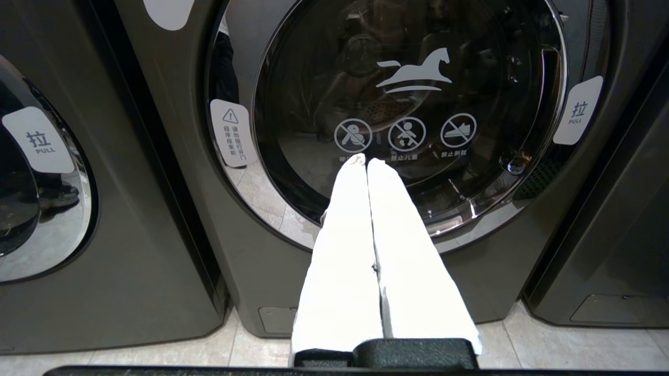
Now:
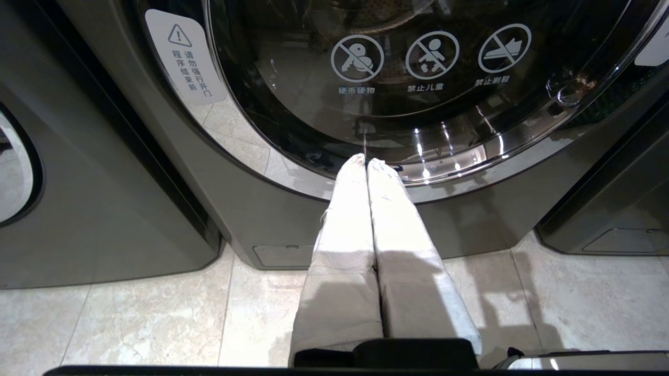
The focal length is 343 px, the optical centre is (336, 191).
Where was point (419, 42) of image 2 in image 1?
[396, 124]
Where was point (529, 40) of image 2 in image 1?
[475, 125]
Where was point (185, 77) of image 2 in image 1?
[229, 145]
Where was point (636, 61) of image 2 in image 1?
[555, 140]
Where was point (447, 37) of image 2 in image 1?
[416, 121]
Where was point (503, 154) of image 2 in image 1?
[475, 217]
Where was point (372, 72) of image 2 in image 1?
[364, 145]
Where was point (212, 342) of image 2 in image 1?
out of view
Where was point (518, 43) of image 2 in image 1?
[468, 126]
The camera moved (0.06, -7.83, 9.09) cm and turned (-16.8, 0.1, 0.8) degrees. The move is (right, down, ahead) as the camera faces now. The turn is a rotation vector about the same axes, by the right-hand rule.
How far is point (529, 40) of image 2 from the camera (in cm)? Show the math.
Same point in image 1: (475, 125)
Lens distortion: small
With the camera's turn undone = (475, 125) rotated by (16.8, -0.1, -0.8) degrees = (488, 9)
Shift in x = 488 - 529 = -41 px
Pixels from centre = 488 - 336 = 152 px
Depth = (focal length * move right - pixels from centre * move ahead) / shift = (343 * 0.06 - 152 * 9.09) / (-41) = (20.58 - 1381.68) / (-41) = -1361.1 / (-41) = 33.2 cm
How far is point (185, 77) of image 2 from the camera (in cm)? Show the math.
Same point in image 1: (229, 145)
Lens distortion: small
With the camera's turn undone = (229, 145) rotated by (16.8, -0.1, -0.8) degrees = (217, 37)
Shift in y = 37 - 77 = -40 px
Pixels from centre = 37 - 191 = -154 px
Depth = (focal length * move down - pixels from centre * move ahead) / shift = (343 * (-7.83) - (-154) * 9.09) / (-40) = (-2685.69 - (-1399.86)) / (-40) = -1285.83 / (-40) = 32.1 cm
